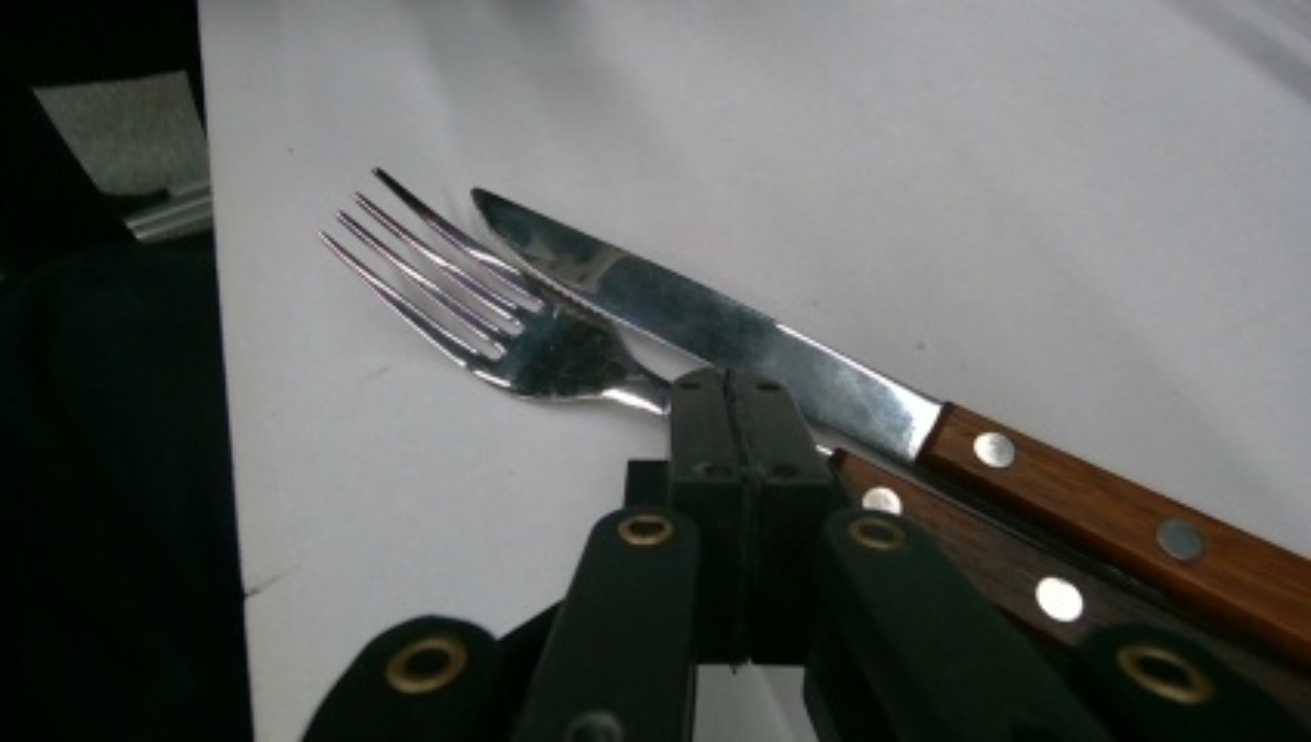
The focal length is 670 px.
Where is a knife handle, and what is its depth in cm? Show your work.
Location: (1232, 579)
Opposite edges: (1112, 563), (1147, 490)
Size in the image = sqrt((1147 - 1112)**2 + (563 - 490)**2) = 81 px
Real size ~ 1.2 cm
Distance = focal length * real size / size in the image = 670 * 1.2 / 81 = 9.9 cm
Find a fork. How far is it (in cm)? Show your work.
Location: (542, 347)
Opposite edges: (463, 367), (525, 275)
Size in the image = sqrt((525 - 463)**2 + (367 - 275)**2) = 111 px
Real size ~ 2.3 cm
Distance = focal length * real size / size in the image = 670 * 2.3 / 111 = 13.9 cm
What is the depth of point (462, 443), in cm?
12.7
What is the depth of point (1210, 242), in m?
0.13
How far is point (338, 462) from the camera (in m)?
0.13
